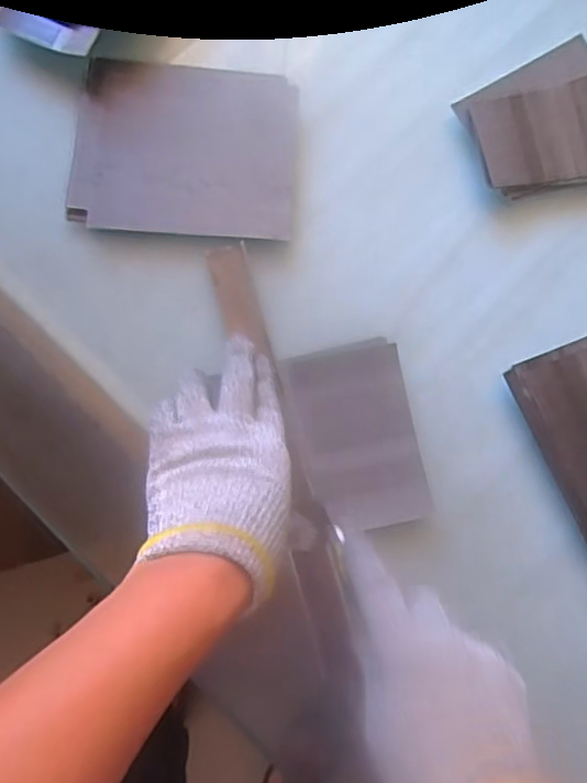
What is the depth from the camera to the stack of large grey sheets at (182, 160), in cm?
46.6
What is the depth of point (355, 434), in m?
0.417
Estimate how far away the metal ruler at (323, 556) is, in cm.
42.3
